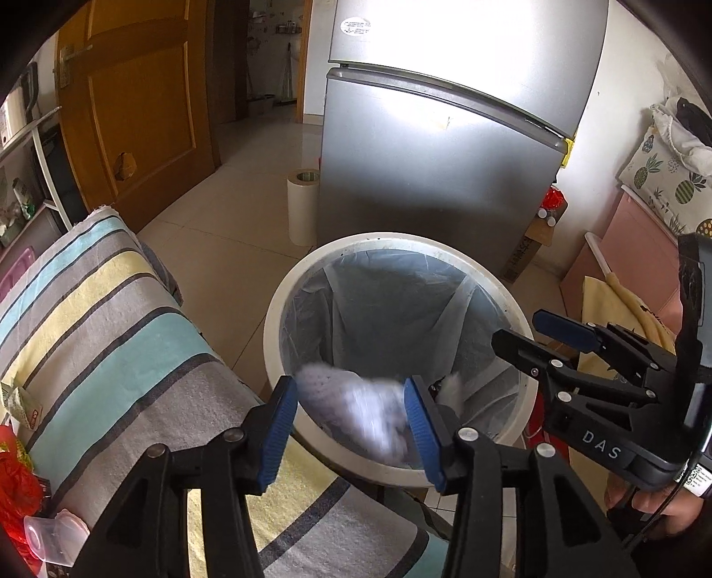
What's the range from the camera to the spot at pixel 313,322, in millimeters? A rough figure will do. Reply in plain English. -> The z-distance from the camera to the spot at pixel 313,322 is 291 mm.
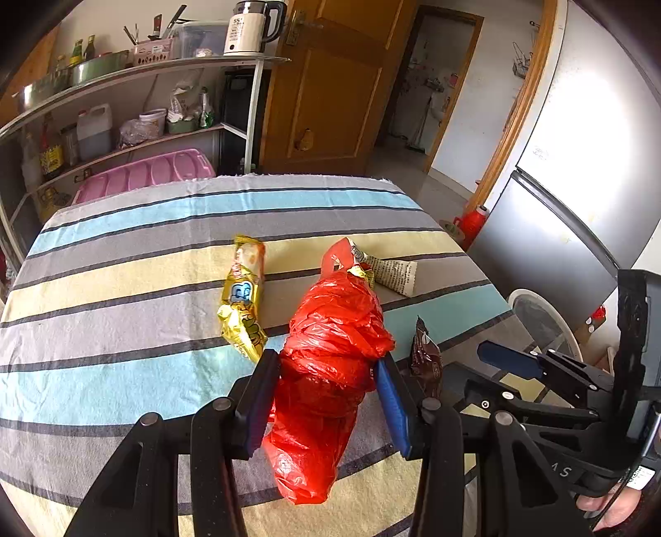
What's the range from the camera to the spot at pixel 396,324, in millimeters? A rough figure will do. Reply in plain English. -> The z-distance from the camera to the spot at pixel 396,324 is 201 mm.
